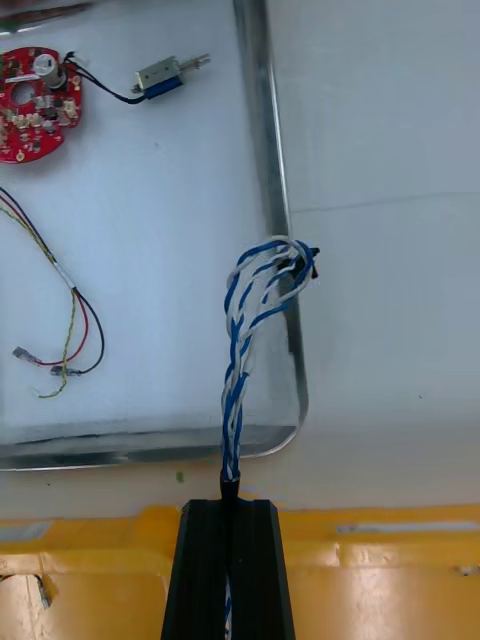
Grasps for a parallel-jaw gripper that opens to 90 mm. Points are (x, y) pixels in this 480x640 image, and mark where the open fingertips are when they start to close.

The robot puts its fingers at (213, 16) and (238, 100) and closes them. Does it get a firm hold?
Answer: No

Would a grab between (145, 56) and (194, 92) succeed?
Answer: Yes

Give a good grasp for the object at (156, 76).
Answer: [[167, 52], [184, 99]]

